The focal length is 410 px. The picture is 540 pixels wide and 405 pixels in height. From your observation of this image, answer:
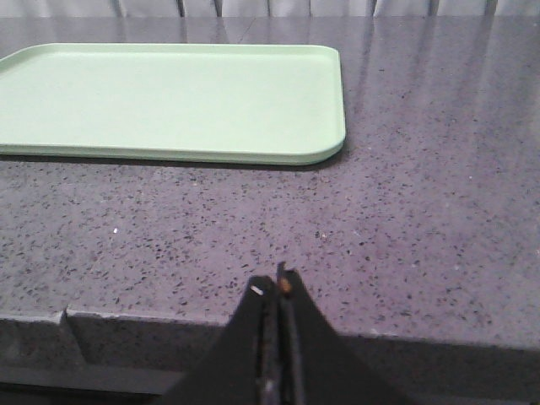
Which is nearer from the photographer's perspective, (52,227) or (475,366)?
(475,366)

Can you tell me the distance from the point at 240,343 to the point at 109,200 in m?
0.202

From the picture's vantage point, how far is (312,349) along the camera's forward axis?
0.076 meters

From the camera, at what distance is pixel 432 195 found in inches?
9.95

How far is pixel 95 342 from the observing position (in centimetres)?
18.9

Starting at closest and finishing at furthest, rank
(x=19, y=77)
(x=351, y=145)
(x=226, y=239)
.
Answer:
(x=226, y=239) → (x=351, y=145) → (x=19, y=77)

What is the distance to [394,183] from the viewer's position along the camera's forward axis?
26.5 centimetres

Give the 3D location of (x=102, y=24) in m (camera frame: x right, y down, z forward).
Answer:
(-0.268, -0.273, 0.682)

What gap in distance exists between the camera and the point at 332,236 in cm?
22.3

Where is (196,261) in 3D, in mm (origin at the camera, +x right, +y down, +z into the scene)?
(-36, 35, 209)

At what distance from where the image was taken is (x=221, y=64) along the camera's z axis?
47.3 cm

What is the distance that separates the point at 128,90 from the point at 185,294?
27.7 centimetres

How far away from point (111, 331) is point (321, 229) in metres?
0.115

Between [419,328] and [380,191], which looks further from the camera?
[380,191]

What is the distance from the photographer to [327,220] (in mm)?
235

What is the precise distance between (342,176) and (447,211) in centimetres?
6.7

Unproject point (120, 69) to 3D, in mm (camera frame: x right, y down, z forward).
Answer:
(-163, -136, 463)

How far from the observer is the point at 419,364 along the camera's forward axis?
175 mm

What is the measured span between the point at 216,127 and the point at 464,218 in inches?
7.64

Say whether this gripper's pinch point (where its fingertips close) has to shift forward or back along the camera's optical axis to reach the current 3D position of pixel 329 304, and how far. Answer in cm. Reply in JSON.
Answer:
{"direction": "forward", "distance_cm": 6.8}

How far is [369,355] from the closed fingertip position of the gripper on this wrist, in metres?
0.080

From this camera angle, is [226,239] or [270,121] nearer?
[226,239]

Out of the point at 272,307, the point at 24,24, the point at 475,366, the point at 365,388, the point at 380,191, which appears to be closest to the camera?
the point at 365,388

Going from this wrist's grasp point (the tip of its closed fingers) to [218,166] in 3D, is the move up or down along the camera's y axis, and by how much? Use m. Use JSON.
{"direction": "up", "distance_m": 0.050}

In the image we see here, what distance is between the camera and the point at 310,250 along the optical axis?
0.703ft

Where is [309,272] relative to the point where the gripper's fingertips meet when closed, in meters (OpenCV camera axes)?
(0.017, 0.006, 0.085)

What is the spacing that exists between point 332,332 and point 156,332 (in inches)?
4.81
